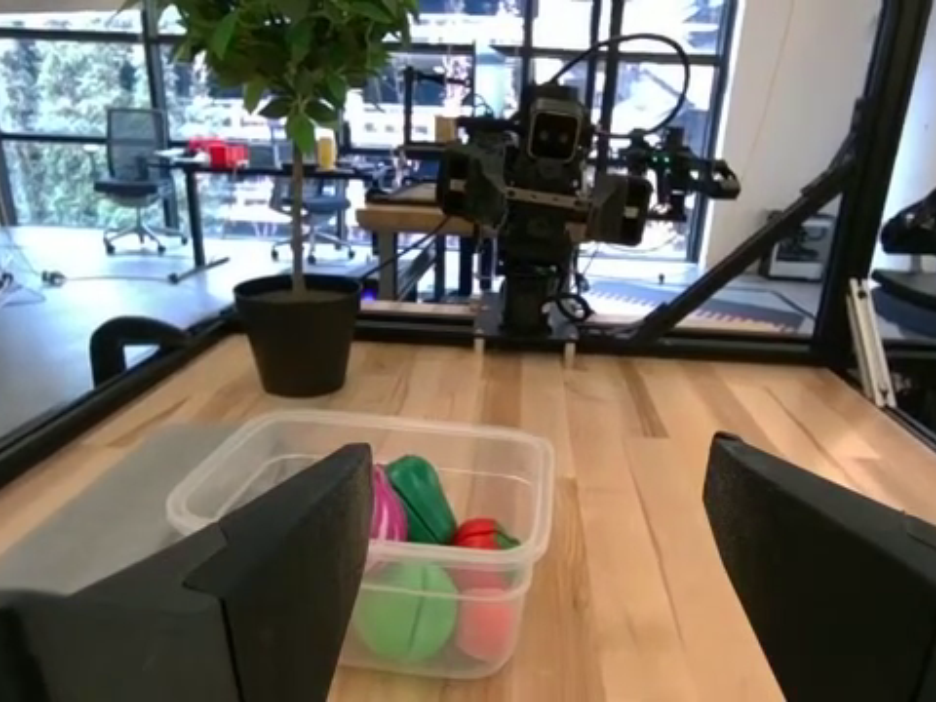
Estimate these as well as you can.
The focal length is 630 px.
Figure out if the end effector must move up or down in its own image frame to point at the ball at (402, 621). -> down
